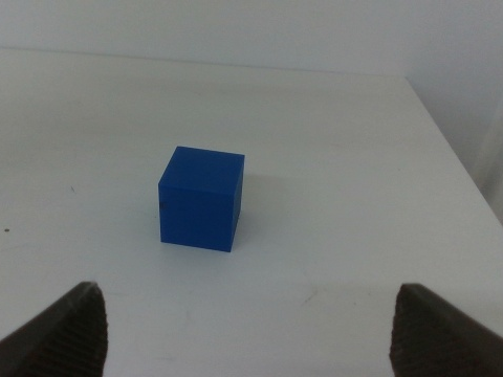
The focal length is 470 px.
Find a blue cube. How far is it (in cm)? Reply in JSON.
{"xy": [198, 197], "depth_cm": 30.0}
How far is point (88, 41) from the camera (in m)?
0.616
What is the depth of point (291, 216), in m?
0.362
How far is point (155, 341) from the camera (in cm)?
26.2
